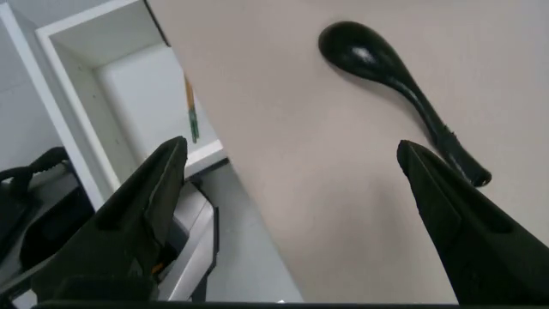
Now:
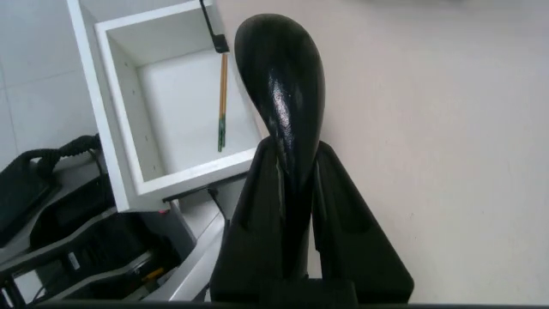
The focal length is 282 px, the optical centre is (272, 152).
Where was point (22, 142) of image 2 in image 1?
out of view
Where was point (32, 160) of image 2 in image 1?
[3, 182]
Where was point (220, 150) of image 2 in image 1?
[195, 142]
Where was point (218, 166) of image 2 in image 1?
[196, 157]
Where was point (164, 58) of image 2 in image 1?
[119, 56]
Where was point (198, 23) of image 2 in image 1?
[147, 14]
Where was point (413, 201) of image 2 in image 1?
[372, 168]
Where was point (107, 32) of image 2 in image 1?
[50, 37]
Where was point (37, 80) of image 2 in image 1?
out of view
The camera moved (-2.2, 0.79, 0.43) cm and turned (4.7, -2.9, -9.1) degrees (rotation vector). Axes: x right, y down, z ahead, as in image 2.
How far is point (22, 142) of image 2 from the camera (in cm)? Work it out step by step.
In image 1: out of view, so can't triangulate
Depth by eye ≈ 101.9 cm
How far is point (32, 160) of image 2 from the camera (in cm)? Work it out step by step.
In image 1: (3, 182)
Lens distortion: small
With the camera's turn undone = (3, 182) rotated by (-4.7, 2.9, 9.1) degrees = (25, 163)
Parallax in x = 25 − 32 = -7 px, too small to triangulate
Depth by eye ≈ 74.5 cm
